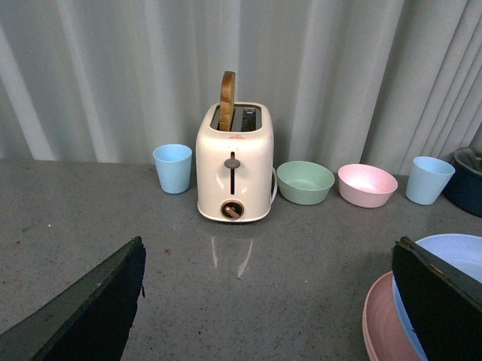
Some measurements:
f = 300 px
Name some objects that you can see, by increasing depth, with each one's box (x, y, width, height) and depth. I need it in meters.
- pink plate: [362, 272, 58, 89]; 0.357 m
- blue plate: [392, 234, 90, 127]; 0.376 m
- cream toaster: [196, 102, 81, 121]; 0.480 m
- bread slice: [219, 71, 17, 61]; 0.490 m
- light blue cup: [405, 156, 50, 49]; 0.591 m
- dark blue pot: [444, 148, 38, 69]; 0.604 m
- gray curtain: [0, 0, 482, 174]; 0.629 m
- light blue cup: [153, 144, 39, 50]; 0.649 m
- pink bowl: [338, 164, 60, 44]; 0.665 m
- green bowl: [276, 161, 59, 44]; 0.676 m

